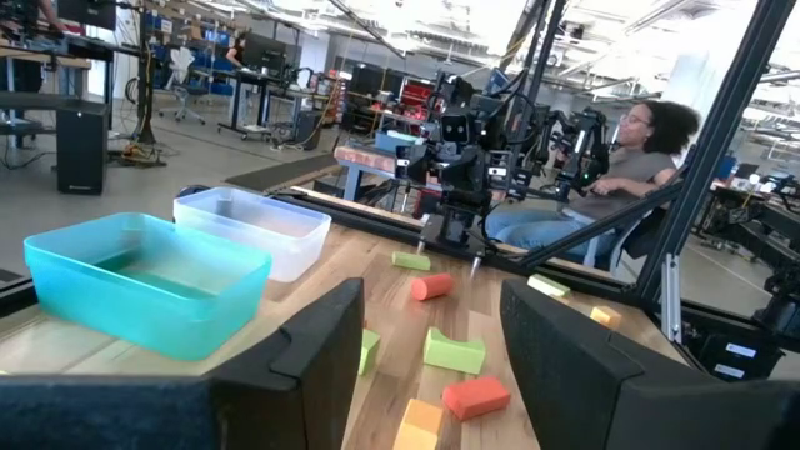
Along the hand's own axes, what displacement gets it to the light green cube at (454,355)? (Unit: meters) 0.043 m to the right, 0.214 m down, 0.257 m forward.
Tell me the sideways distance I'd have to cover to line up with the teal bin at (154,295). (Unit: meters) 0.213 m to the left.
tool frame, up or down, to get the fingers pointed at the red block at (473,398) Down.
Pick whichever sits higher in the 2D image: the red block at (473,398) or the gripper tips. The gripper tips.
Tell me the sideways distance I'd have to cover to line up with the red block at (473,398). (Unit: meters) 0.054 m to the right.
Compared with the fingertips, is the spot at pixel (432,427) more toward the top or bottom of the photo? Bottom.
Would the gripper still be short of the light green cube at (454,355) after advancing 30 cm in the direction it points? No.
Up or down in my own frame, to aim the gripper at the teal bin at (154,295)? Down.
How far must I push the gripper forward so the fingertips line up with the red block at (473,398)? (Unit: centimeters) 19.9 cm.
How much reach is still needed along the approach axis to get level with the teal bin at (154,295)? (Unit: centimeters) 19.1 cm.
